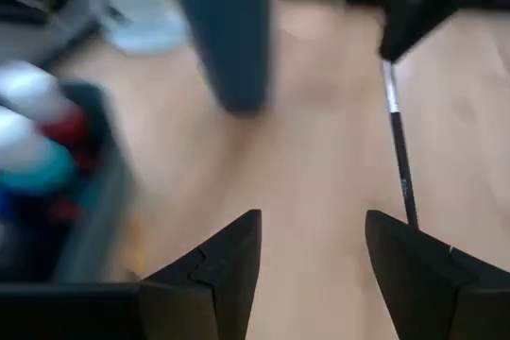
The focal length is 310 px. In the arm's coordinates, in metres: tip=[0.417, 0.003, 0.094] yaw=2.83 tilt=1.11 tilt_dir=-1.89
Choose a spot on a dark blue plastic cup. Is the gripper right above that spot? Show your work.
Dark blue plastic cup: at (229, 23)
Going straight down, the gripper lands at: (304, 319)
Gap right in the picture ≈ -0.053 m
Gap up in the picture ≈ 0.177 m
Picture right, in the arm's axes = (cos(yaw), sin(yaw)) = (cos(2.83), sin(2.83)) = (-0.952, 0.307)
Picture up, in the arm's axes = (-sin(yaw), cos(yaw)) = (-0.307, -0.952)
Move = gap right × picture right + gap up × picture up = -0.053 × (-0.952, 0.307) + 0.177 × (-0.307, -0.952) = (-0.004, -0.185) m
New position = tip + move = (0.417, 0.003) + (-0.004, -0.185) = (0.413, -0.182) m
Distance to move = √((-0.004)² + (-0.185)²) = 0.185 m
Lined up (within 0.02 m)? 0.185 ≥ 0.02, so no
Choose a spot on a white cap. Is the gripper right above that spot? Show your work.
White cap: at (17, 149)
Going straight down, the gripper lands at: (304, 319)
Gap right in the picture ≈ -0.146 m
Gap up in the picture ≈ 0.053 m
Picture right, in the arm's axes = (cos(yaw), sin(yaw)) = (cos(2.83), sin(2.83)) = (-0.952, 0.307)
Picture up, in the arm's axes = (-sin(yaw), cos(yaw)) = (-0.307, -0.952)
Move = gap right × picture right + gap up × picture up = -0.146 × (-0.952, 0.307) + 0.053 × (-0.307, -0.952) = (0.123, -0.095) m
New position = tip + move = (0.417, 0.003) + (0.123, -0.095) = (0.540, -0.092) m
Distance to move = √(0.123² + (-0.095)²) = 0.155 m
Lined up (within 0.02 m)? 0.155 ≥ 0.02, so no
